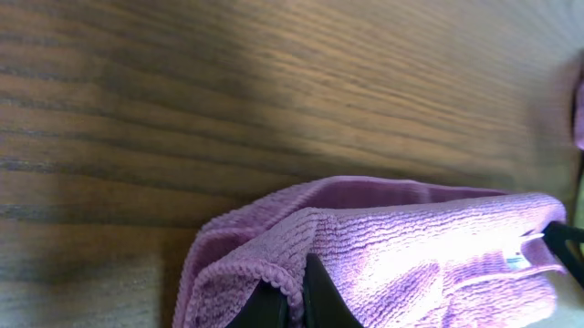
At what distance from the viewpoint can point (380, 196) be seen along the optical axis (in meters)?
0.17

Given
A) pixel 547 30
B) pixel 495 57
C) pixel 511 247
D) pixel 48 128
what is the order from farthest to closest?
pixel 547 30, pixel 495 57, pixel 511 247, pixel 48 128

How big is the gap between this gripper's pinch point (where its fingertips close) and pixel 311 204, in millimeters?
48

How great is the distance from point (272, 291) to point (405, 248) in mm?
113

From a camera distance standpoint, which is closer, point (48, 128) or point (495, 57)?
point (48, 128)

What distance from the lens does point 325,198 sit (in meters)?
0.15

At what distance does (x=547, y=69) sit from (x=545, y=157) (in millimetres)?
109

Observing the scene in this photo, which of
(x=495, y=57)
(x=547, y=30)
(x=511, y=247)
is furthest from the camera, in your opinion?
(x=547, y=30)

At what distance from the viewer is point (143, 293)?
113mm

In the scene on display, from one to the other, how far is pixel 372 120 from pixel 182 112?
0.11 metres

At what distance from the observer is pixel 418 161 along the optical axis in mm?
207

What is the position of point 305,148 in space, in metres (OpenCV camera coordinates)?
(0.006, -0.008, 0.156)

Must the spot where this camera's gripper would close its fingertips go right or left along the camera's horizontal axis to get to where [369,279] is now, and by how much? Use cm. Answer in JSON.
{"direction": "right", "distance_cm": 3.8}

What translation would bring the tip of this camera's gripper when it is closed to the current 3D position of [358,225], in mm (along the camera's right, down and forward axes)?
(31, -5, 44)

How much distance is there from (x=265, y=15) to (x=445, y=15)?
17.0 cm

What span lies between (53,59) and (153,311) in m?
0.10

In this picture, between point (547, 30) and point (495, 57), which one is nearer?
point (495, 57)

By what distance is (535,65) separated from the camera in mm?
330

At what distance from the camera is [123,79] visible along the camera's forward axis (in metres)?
0.11

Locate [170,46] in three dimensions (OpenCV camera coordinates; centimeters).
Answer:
(-5.2, -4.9, 12.2)

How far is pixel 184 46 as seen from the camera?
125 millimetres

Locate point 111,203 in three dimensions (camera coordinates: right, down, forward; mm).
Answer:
(-67, 14, 109)

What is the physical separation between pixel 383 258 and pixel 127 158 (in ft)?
0.41

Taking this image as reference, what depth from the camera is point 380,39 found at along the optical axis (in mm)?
193

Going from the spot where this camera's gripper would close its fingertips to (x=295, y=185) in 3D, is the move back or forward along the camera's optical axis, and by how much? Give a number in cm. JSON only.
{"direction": "forward", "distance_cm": 5.4}

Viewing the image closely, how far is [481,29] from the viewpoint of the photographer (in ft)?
0.88

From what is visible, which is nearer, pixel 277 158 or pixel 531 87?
pixel 277 158
